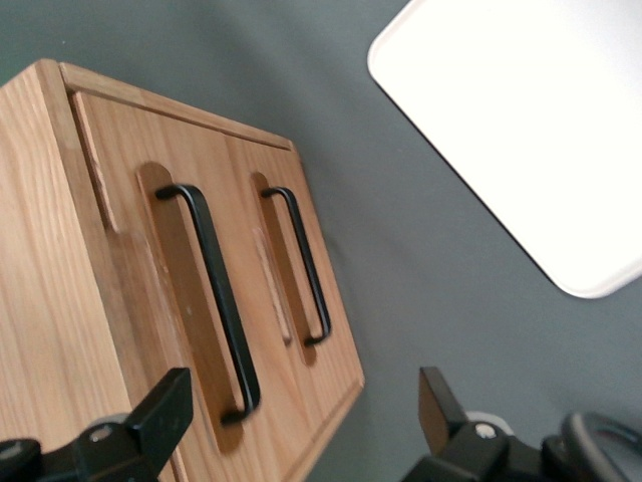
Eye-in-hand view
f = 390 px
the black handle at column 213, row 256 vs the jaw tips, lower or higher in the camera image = Higher.
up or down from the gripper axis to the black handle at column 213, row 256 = Up.
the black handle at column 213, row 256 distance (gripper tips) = 5.3 in.
